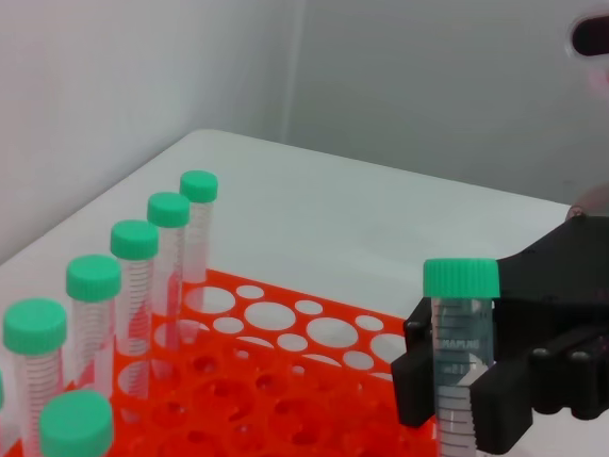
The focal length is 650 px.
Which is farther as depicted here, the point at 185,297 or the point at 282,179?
the point at 282,179

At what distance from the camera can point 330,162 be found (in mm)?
759

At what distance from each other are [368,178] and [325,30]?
366 mm

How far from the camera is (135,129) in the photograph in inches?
24.74

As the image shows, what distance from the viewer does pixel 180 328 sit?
1.238 ft

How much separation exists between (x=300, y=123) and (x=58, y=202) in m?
0.596

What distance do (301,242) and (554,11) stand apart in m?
0.582

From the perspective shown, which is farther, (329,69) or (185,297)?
(329,69)

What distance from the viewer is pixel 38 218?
522 mm

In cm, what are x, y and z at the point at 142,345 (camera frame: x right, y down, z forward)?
(-8.2, 5.9, 33.1)

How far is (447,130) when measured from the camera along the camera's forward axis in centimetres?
102.4

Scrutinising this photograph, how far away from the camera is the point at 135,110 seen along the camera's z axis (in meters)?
0.619

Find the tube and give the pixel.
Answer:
[463, 331]

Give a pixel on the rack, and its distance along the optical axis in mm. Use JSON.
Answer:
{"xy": [295, 340], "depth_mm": 397}

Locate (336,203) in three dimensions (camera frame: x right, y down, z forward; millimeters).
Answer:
(33, -25, 660)

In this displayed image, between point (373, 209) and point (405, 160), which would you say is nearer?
point (373, 209)

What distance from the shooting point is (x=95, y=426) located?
0.645 ft

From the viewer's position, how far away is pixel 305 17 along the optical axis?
100.0cm

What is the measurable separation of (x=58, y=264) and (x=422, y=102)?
2.228 feet
